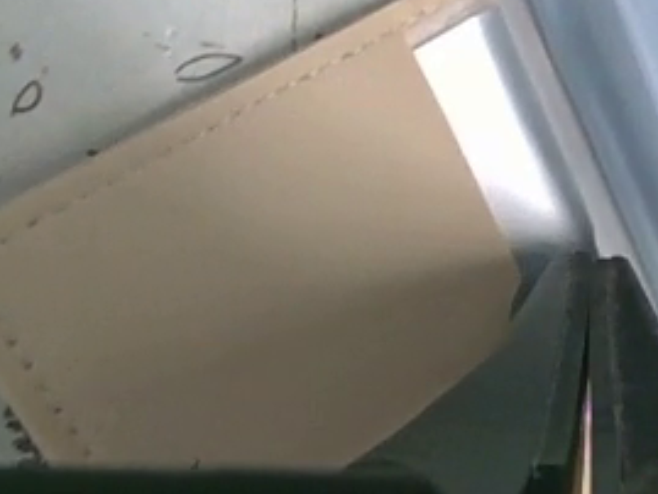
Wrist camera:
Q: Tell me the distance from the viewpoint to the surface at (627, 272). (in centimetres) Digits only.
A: 13
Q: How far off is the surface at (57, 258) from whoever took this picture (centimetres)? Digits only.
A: 13
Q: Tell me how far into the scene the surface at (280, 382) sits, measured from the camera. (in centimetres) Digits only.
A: 14
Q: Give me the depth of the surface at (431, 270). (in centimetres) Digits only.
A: 14
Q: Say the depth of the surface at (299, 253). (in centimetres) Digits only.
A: 14
